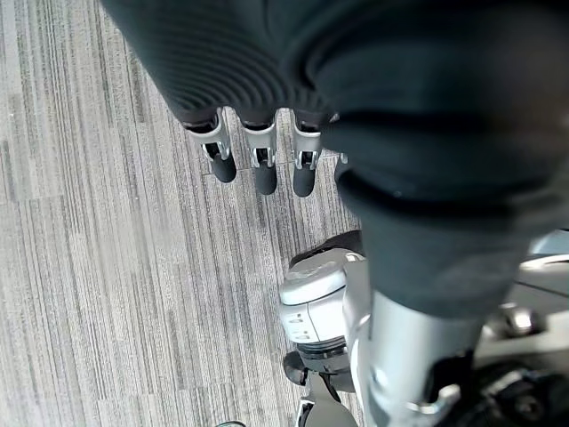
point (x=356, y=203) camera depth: 7.3 cm
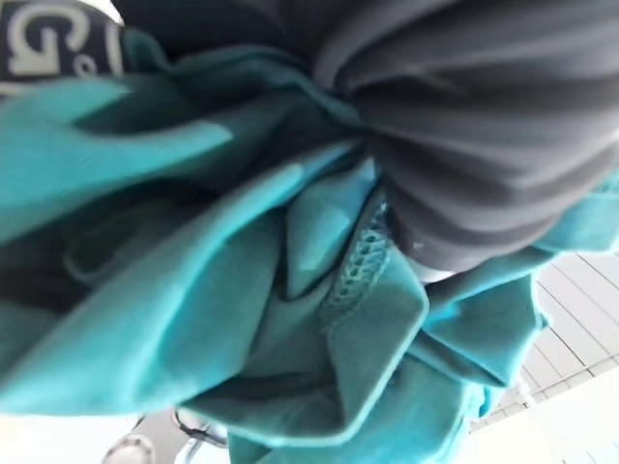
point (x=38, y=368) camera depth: 8.3 cm
